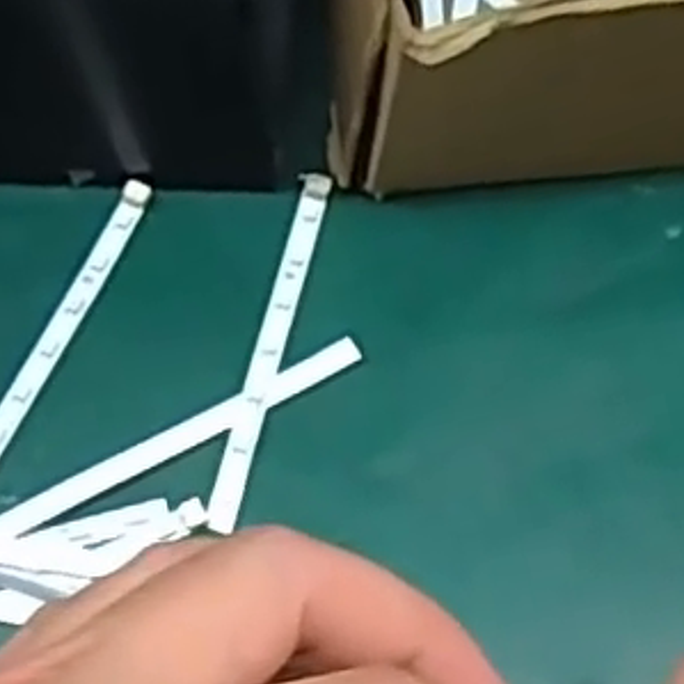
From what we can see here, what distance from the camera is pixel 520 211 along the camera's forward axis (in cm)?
32.6

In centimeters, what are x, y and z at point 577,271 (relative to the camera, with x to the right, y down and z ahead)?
(5.2, -1.5, 31.7)

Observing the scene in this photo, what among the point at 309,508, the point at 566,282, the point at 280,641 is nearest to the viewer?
the point at 280,641

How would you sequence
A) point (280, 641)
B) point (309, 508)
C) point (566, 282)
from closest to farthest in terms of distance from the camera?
point (280, 641) → point (309, 508) → point (566, 282)

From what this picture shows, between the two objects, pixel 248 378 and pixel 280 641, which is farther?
pixel 248 378

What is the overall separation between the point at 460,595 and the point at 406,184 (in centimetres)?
9.7

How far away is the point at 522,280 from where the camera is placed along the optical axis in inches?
12.41

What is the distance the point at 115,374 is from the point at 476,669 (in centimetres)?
11.6

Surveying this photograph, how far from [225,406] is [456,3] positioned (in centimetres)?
11.8

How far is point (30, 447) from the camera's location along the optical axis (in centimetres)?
29.1

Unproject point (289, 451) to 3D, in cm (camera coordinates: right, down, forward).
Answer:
(-1.1, 2.3, 29.2)

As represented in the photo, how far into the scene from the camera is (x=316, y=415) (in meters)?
0.296

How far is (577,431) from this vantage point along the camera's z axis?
30.0cm

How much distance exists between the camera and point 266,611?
0.203m

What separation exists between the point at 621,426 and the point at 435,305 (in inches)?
1.87

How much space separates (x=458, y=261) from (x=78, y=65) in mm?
105

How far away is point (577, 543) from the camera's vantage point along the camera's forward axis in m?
0.289

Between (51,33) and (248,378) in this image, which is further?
(51,33)

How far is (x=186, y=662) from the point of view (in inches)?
7.53

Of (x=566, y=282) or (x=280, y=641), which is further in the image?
(x=566, y=282)

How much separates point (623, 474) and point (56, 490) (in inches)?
4.72

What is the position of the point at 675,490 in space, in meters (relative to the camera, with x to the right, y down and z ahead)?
(0.069, 0.032, 0.297)

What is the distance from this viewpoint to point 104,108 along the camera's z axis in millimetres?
330
